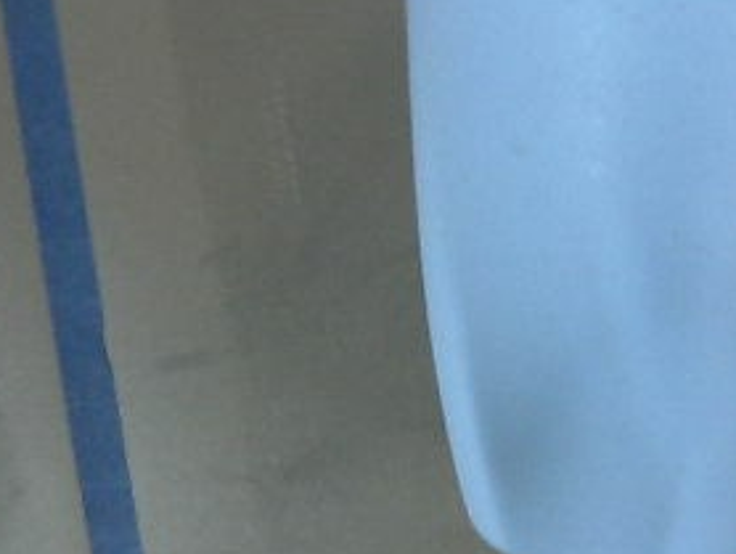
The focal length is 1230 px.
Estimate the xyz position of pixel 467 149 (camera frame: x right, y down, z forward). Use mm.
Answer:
(14, -18, 175)

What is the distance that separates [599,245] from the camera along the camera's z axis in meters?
0.166

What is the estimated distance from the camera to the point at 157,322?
0.245 meters

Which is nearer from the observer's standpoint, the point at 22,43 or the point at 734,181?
the point at 734,181

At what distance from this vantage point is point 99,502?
0.821 feet

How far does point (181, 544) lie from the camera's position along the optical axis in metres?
0.249

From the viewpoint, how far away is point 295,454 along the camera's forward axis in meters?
0.244

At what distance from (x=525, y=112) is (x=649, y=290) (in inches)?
1.17

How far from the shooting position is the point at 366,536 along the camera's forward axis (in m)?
0.244

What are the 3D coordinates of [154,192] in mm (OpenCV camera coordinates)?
(-40, -16, 243)

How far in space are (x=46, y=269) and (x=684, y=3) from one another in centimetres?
14.0

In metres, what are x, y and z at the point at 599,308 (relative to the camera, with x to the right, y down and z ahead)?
(0.032, 0.004, 0.169)

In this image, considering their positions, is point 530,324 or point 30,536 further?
point 30,536

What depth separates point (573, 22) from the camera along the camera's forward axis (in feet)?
0.528

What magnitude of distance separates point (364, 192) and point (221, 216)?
0.028 meters

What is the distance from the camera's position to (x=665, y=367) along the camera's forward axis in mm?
169

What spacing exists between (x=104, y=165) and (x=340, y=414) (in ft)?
0.213

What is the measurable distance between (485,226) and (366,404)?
7.6 cm

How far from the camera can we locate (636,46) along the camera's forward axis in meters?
0.159

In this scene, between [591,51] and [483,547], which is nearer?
[591,51]

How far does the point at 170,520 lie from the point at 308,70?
0.092 m
